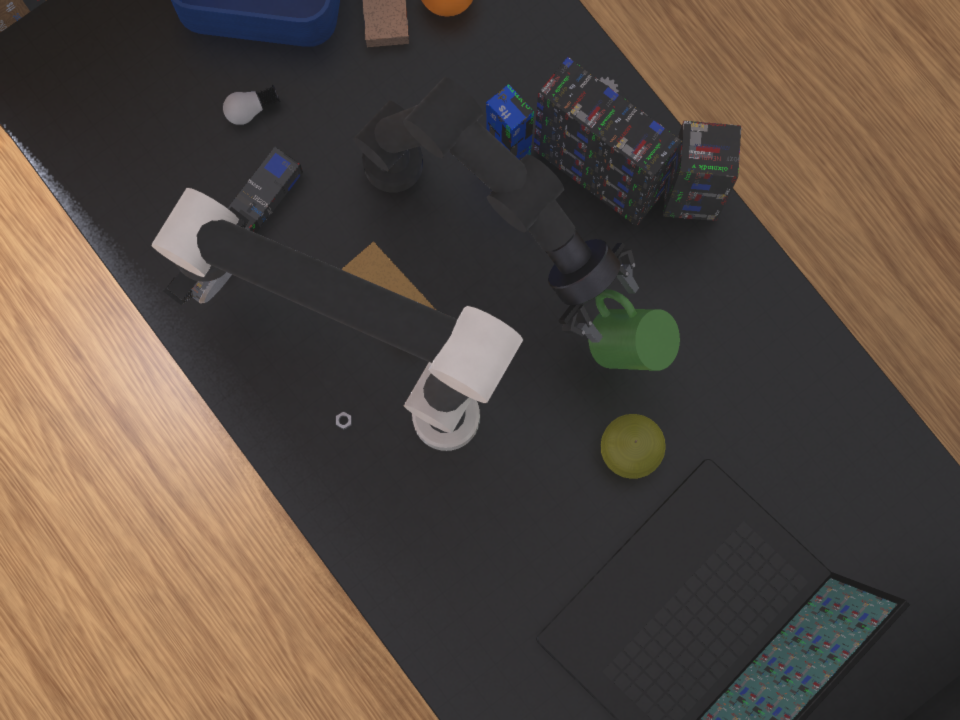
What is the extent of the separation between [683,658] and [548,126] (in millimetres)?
691

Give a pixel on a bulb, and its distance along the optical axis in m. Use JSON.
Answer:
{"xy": [247, 104], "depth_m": 2.243}

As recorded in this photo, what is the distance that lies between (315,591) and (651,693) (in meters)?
1.093

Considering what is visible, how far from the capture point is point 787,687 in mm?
2005

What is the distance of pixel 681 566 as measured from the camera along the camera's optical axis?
2151 millimetres

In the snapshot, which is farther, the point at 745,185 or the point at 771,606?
the point at 745,185

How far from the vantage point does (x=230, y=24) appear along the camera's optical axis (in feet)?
7.397

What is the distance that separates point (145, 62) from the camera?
2296mm

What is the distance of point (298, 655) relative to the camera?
306.2 cm

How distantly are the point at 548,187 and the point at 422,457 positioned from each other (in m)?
0.450

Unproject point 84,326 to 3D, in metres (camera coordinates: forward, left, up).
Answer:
(3.180, 0.743, 0.063)

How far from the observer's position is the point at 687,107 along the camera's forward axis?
10.687ft

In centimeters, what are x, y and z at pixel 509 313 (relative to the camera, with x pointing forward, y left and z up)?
(222.7, -3.9, 6.1)

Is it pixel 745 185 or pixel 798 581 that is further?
pixel 745 185

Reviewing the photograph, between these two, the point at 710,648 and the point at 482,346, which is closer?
the point at 482,346

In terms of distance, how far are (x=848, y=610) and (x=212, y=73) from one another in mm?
1091

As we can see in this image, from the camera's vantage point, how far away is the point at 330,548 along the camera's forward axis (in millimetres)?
2169

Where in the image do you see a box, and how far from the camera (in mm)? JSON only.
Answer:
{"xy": [510, 121], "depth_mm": 2084}

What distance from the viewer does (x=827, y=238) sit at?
320.7 centimetres
